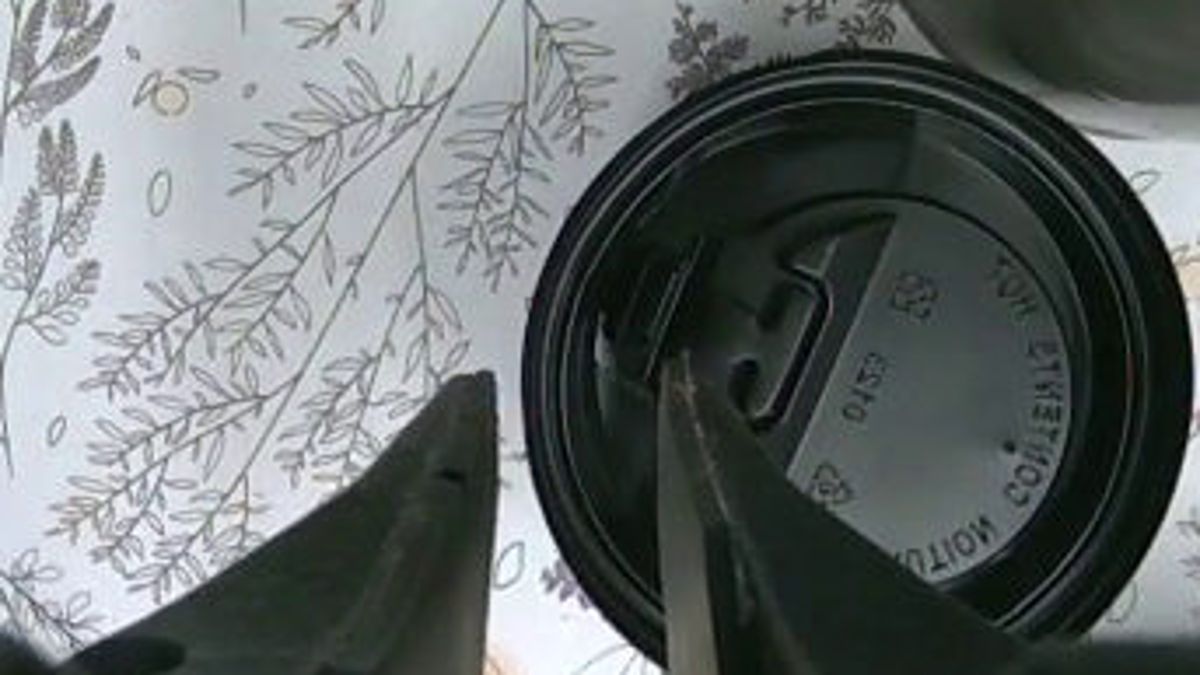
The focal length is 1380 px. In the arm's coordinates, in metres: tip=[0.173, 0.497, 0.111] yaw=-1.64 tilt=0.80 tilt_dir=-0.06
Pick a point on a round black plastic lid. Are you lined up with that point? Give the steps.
Round black plastic lid: at (918, 281)
Going straight down, the gripper lands at: (586, 333)
Gap right in the picture: about 0.048 m
Gap up in the picture: about 0.008 m
Picture right, in the arm's axes = (cos(yaw), sin(yaw)) = (cos(-1.64), sin(-1.64)) = (-0.069, -0.998)
Picture up, in the arm's axes = (-sin(yaw), cos(yaw)) = (0.998, -0.069)
Move = gap right * picture right + gap up * picture up = 0.048 * (-0.069, -0.998) + 0.008 * (0.998, -0.069) = (0.005, -0.048) m
Goal = tip + move = (0.173, 0.497) + (0.005, -0.048) = (0.178, 0.449) m
Length of the move = sqrt(0.005^2 + (-0.048)^2) = 0.048 m
Lined up (within 0.02 m)? 0.048 >= 0.02, so no
